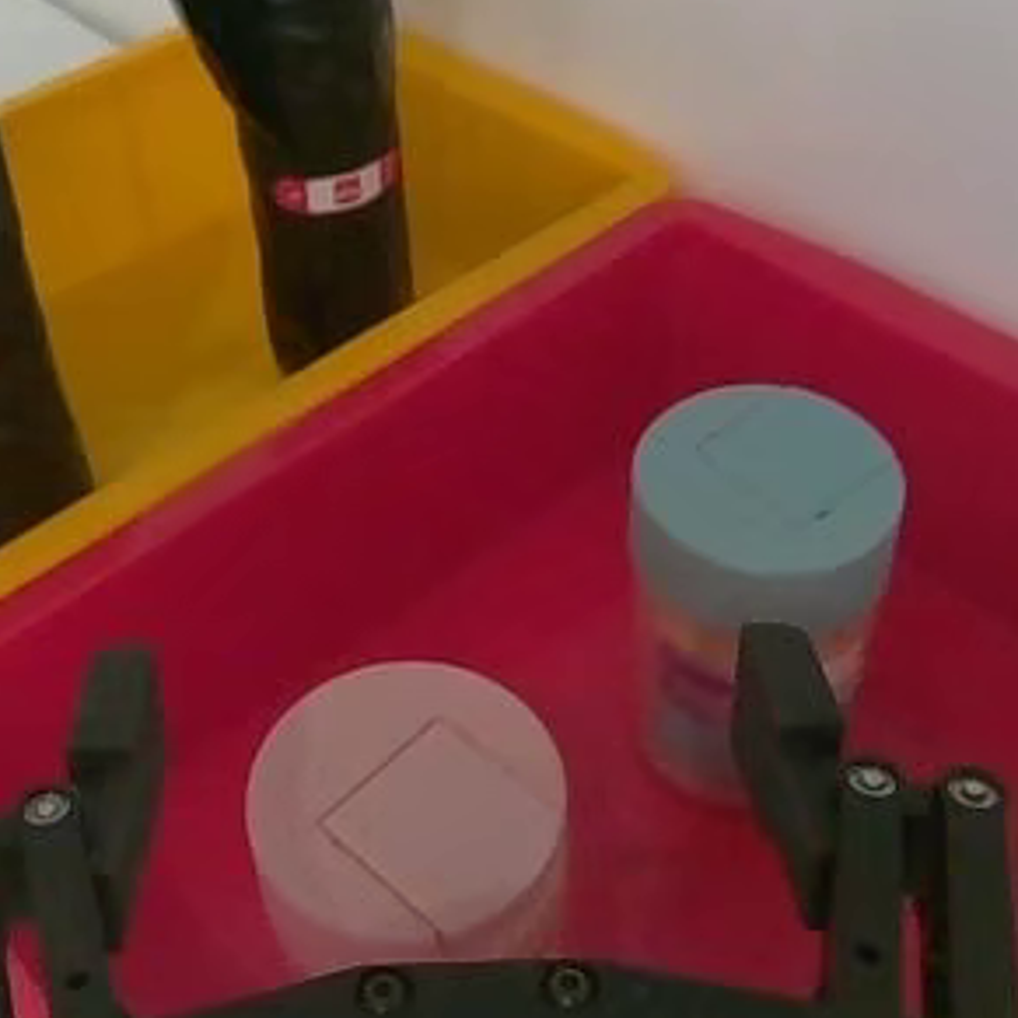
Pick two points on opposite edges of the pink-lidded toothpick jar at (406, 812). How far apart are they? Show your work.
Actual size ≈ 4.9 cm
Opposite edges: (245, 827), (569, 797)
Size in the image = √((569 - 245)² + (827 - 797)²) = 325 px
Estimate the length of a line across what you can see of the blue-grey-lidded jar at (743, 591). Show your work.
Actual size ≈ 4.4 cm
Opposite edges: (638, 591), (886, 591)
Size in the image = 886 - 638 = 248 px
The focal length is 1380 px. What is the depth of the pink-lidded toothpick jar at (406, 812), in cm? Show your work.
Distance from the camera = focal length × actual size / size in the image = 1380 × 4.9 / 325 = 20.8 cm
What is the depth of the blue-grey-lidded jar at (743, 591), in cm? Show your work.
Distance from the camera = focal length × actual size / size in the image = 1380 × 4.4 / 248 = 24.5 cm
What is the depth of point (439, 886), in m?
0.20
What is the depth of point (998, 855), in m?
0.14
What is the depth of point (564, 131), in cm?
38.3
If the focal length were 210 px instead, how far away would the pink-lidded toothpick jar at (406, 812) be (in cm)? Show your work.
Distance from the camera = focal length × actual size / size in the image = 210 × 4.9 / 325 = 3.2 cm
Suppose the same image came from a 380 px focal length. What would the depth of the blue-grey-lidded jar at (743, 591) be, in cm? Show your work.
Distance from the camera = focal length × actual size / size in the image = 380 × 4.4 / 248 = 6.7 cm
